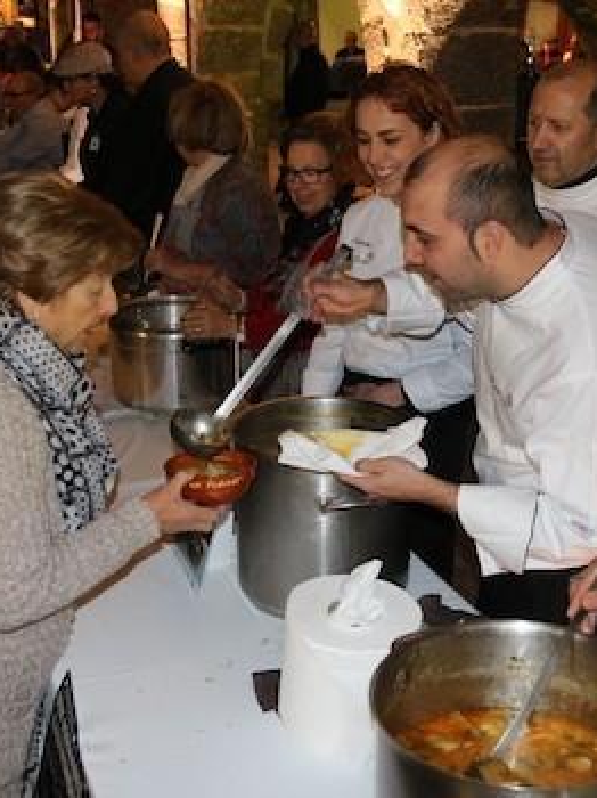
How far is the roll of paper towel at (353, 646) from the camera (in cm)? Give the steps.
Edge pixels: (377, 560), (301, 747)
True span ~ 29.1 cm
Span in pixels = sqrt((377 - 301)**2 + (747 - 560)**2) = 202 px
Focal length ~ 1110 px
Distance from the camera = focal length * true span / span in pixels = 1110 * 29.1 / 202 = 159.9 cm
